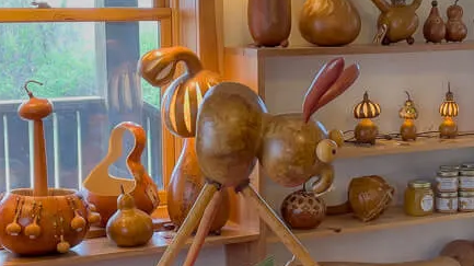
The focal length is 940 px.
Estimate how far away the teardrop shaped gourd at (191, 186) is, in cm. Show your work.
Opposite edges: (186, 138), (217, 233)
True span ≈ 30.9 cm
Span in the image = sqrt((217 - 186)^2 + (233 - 138)^2) = 100 px
Distance from the camera = focal length * true span / span in the image = 940 * 30.9 / 100 = 290.5 cm
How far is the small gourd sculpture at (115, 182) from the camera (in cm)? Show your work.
Opposite edges: (127, 122), (147, 214)
True span ≈ 29.2 cm
Span in the image = sqrt((147 - 127)^2 + (214 - 122)^2) = 94 px
Distance from the camera = focal length * true span / span in the image = 940 * 29.2 / 94 = 292.0 cm
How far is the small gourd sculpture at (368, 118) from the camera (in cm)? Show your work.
Opposite edges: (366, 91), (363, 144)
True span ≈ 18.8 cm
Span in the image = sqrt((366 - 363)^2 + (144 - 91)^2) = 53 px
Distance from the camera = focal length * true span / span in the image = 940 * 18.8 / 53 = 333.4 cm
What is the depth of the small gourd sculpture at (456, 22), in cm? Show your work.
Opposite edges: (456, 3), (456, 42)
True span ≈ 14.3 cm
Span in the image = 42 - 3 = 39 px
Distance from the camera = focal length * true span / span in the image = 940 * 14.3 / 39 = 344.7 cm
